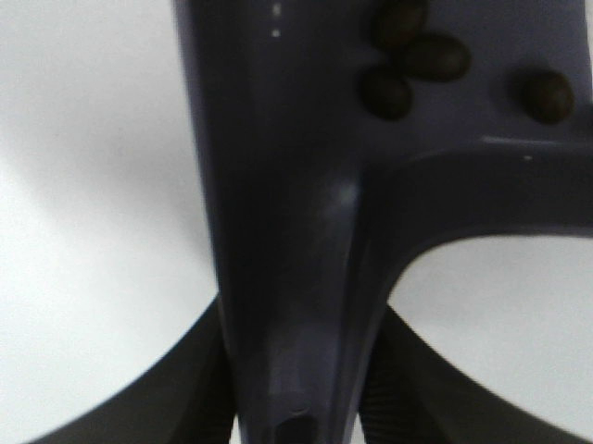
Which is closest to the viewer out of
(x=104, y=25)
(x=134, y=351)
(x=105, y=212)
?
(x=104, y=25)

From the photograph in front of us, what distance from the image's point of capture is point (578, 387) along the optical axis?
0.535ft

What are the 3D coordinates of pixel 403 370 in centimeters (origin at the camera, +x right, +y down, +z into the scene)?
(1.9, 3.0, 8.2)

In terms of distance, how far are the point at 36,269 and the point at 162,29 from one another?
0.336 ft

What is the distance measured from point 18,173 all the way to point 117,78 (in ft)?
0.155

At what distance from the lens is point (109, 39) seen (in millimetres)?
97

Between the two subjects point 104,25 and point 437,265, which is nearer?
point 104,25

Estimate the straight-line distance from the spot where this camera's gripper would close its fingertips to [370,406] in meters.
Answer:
0.029

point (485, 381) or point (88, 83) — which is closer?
point (88, 83)

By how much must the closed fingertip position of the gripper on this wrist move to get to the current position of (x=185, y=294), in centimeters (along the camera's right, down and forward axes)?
(-3.6, -0.1, 3.2)

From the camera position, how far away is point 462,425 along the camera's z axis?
0.064 metres

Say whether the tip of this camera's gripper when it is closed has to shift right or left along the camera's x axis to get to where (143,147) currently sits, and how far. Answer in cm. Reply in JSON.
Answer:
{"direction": "left", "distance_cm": 3.8}

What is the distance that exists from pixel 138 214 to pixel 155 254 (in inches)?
0.67

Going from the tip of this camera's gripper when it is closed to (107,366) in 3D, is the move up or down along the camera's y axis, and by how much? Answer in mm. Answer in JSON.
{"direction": "down", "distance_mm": 38}

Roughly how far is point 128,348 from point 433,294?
11.9 centimetres

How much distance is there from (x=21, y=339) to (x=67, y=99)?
0.416 ft

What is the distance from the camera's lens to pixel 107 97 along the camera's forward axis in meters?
0.107

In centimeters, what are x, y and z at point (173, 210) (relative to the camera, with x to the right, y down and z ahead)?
(-3.4, 0.2, 12.8)

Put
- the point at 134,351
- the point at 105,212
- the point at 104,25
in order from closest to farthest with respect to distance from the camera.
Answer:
the point at 104,25 → the point at 105,212 → the point at 134,351

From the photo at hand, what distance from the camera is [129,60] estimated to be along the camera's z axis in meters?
0.100

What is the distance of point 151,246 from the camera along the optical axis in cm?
13.9

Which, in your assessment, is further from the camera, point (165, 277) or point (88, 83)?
point (165, 277)

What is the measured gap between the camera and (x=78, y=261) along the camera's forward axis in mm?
149

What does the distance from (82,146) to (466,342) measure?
13.2 cm

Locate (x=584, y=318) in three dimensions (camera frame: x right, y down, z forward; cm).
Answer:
(8.7, 3.5, 13.9)

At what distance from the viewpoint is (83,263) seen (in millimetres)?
149

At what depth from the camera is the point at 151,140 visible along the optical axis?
0.113 meters
